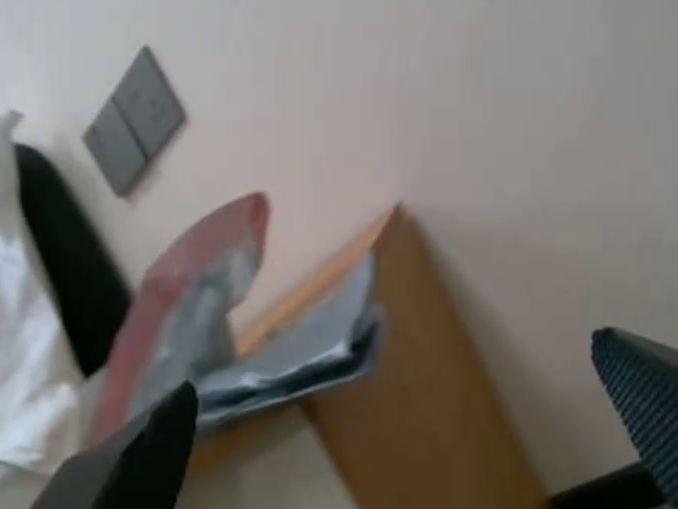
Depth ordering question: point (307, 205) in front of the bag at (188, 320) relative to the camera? nope
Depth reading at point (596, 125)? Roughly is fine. approximately 539 mm
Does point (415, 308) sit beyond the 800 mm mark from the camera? nope
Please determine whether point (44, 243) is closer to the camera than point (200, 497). nope
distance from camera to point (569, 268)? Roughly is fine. approximately 594 mm
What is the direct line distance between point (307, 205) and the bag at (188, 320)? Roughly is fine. approximately 320 mm
